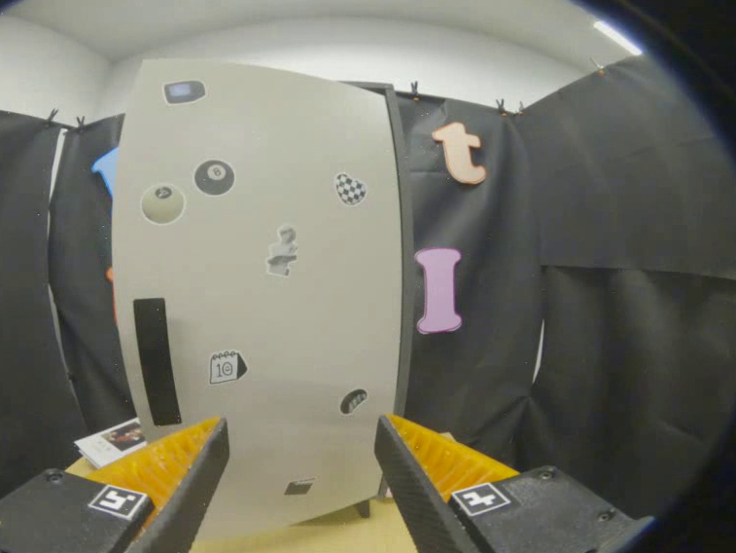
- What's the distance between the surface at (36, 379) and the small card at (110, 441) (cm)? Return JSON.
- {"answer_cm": 49.5}
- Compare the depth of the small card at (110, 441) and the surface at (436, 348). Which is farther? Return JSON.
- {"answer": "surface at (436, 348)"}
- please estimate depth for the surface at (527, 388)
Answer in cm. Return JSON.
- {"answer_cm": 115.0}
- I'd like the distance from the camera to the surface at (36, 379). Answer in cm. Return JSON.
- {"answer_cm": 57.6}
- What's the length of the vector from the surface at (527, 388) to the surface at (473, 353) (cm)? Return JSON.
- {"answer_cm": 35.7}
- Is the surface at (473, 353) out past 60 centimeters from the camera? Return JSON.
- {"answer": true}
